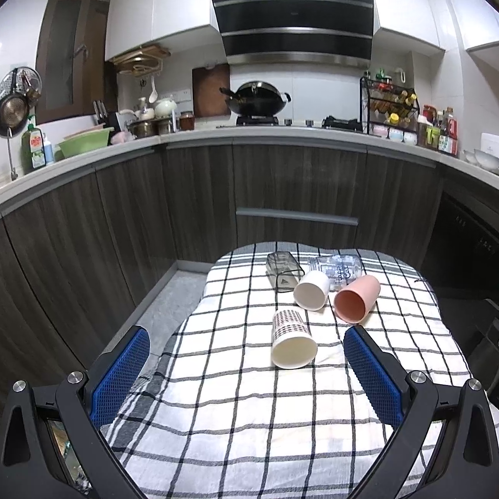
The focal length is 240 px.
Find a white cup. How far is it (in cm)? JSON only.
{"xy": [311, 290], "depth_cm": 44.5}
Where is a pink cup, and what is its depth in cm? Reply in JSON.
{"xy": [367, 293], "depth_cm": 40.5}
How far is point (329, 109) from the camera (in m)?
1.191
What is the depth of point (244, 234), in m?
1.184
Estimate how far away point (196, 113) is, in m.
1.376
